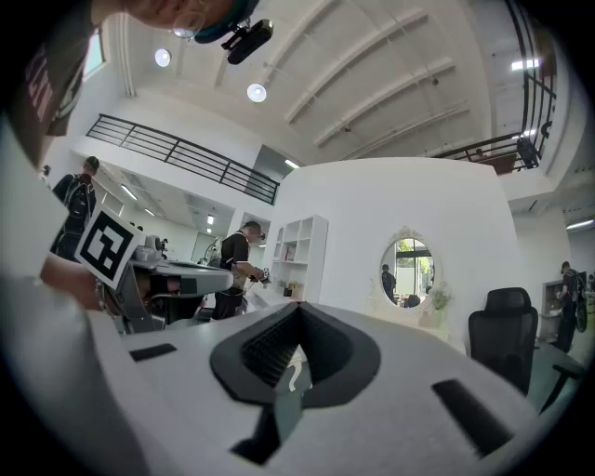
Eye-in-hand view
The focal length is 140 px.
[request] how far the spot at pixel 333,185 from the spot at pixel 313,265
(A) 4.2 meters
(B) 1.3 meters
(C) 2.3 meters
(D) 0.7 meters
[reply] B
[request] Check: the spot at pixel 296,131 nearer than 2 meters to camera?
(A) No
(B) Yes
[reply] A
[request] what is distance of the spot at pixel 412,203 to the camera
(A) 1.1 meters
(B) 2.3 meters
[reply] A
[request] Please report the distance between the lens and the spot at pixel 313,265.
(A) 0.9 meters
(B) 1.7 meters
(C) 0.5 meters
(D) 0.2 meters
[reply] B
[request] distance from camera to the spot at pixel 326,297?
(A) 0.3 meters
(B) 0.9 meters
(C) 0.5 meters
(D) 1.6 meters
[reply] D
